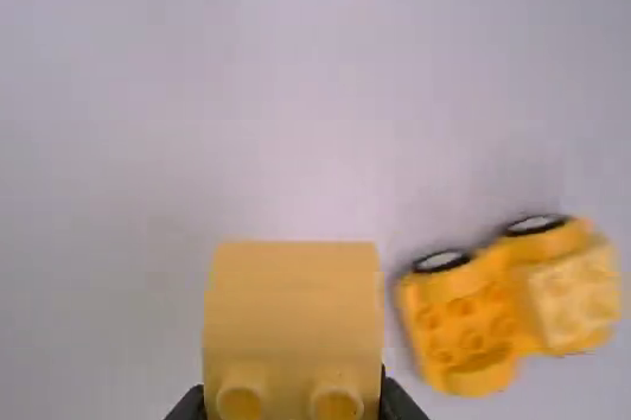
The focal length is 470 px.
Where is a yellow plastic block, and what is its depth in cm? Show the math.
Location: (294, 322)
Edges: (204, 373), (380, 377)
Apparent span = √((380 - 204)² + (377 - 373)²) = 176 px
Actual span ≈ 3.1 cm
Distance from the camera = focal length · actual span / apparent span = 470 · 3.1 / 176 = 8.3 cm
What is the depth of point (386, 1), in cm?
20.7
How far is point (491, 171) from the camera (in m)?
0.220
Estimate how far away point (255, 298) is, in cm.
8.3
